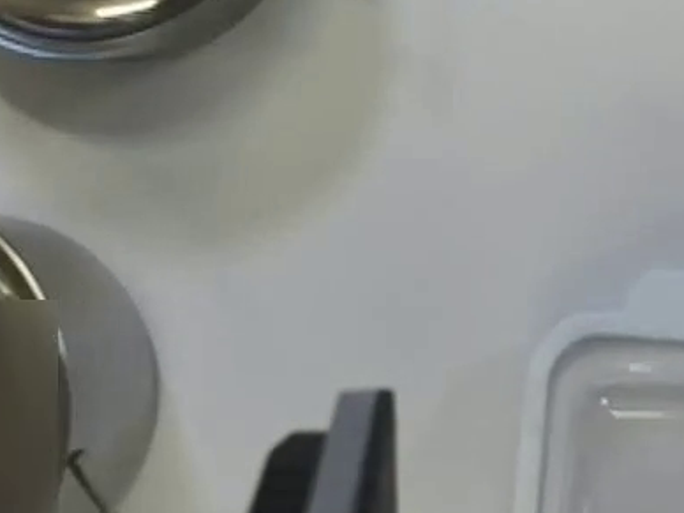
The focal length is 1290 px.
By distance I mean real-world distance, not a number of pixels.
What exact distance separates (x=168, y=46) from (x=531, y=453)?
5.28 inches

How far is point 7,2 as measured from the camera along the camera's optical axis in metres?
0.316

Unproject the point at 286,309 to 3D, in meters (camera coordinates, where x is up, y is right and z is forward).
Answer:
(-0.013, -0.013, 0.327)

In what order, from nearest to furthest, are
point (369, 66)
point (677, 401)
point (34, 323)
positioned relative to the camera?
point (34, 323)
point (677, 401)
point (369, 66)

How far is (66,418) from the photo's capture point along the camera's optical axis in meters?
0.269

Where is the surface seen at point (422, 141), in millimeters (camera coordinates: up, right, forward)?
(28, 20, 322)

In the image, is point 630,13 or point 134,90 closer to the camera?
point 630,13

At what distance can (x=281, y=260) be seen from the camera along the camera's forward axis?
32.8 cm

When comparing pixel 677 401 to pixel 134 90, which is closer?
pixel 677 401

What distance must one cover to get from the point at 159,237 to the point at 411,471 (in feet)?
0.286

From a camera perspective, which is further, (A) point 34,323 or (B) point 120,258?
(B) point 120,258

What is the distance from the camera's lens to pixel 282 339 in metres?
0.327

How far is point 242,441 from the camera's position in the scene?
32.7 cm

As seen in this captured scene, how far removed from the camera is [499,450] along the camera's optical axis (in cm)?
31.2

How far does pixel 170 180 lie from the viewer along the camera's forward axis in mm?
336

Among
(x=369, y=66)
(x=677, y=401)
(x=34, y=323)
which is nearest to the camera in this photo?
(x=34, y=323)

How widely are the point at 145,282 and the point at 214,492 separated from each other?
0.183 ft

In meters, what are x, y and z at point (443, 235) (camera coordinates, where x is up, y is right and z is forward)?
(0.005, 0.025, 0.319)

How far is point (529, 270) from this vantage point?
1.028ft

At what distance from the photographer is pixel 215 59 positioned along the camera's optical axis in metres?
0.337

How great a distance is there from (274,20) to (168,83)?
0.032m

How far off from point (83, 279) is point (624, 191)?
0.130 m

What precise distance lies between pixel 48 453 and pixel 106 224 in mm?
85
